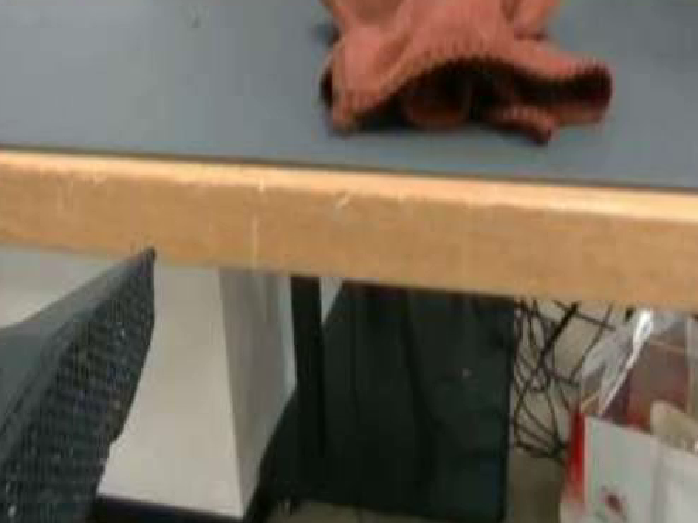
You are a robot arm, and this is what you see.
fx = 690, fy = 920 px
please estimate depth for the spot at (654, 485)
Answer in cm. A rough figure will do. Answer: 90 cm
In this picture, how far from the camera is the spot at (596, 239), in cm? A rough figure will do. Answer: 19 cm
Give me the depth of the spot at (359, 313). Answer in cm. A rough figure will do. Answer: 157 cm
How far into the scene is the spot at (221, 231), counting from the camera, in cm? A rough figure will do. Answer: 22 cm
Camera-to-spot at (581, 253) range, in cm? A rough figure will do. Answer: 19 cm
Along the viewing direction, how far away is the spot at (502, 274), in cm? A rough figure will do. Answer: 20 cm
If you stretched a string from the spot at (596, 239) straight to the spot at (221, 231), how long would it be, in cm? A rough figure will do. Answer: 11 cm
